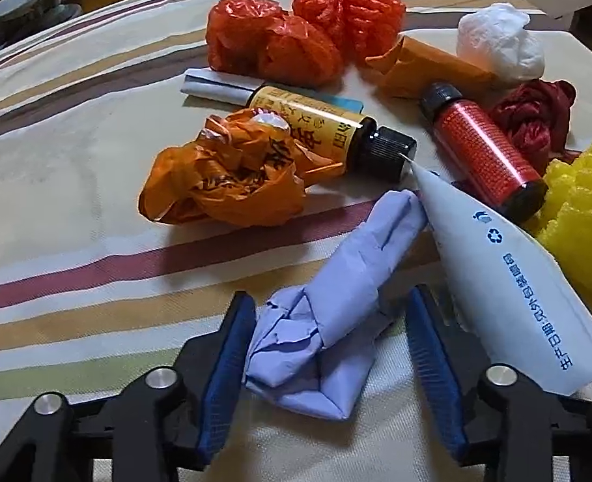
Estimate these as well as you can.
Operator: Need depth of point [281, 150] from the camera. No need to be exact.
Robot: ~123 mm
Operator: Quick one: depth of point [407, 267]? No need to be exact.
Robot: ~131 mm
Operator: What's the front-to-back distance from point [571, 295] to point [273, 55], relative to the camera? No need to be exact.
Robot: ~86 mm
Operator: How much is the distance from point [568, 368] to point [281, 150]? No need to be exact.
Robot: ~105 mm
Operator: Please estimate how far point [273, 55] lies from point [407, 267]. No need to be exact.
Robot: ~115 mm
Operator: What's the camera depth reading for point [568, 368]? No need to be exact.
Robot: ~79 mm
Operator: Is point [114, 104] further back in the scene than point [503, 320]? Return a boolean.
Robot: True
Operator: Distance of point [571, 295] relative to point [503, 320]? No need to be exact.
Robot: ~21 mm
